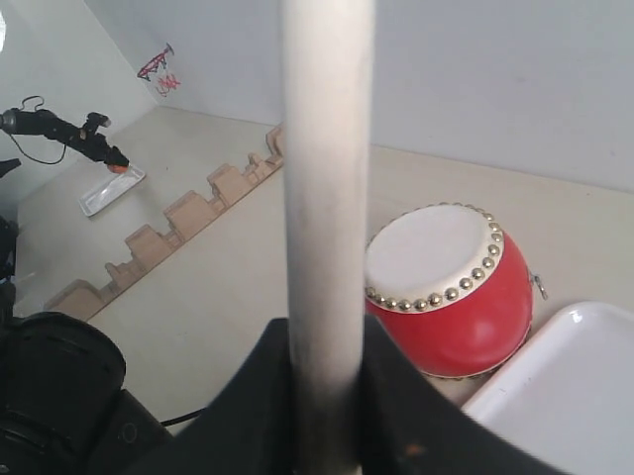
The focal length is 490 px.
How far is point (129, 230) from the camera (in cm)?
104.5
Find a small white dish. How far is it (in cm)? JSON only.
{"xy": [108, 188], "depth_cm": 134.1}
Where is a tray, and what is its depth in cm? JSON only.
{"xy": [565, 396], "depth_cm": 36.1}
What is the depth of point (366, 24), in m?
0.067
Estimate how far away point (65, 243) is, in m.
1.169
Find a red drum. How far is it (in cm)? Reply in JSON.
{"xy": [445, 286], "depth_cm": 35.5}
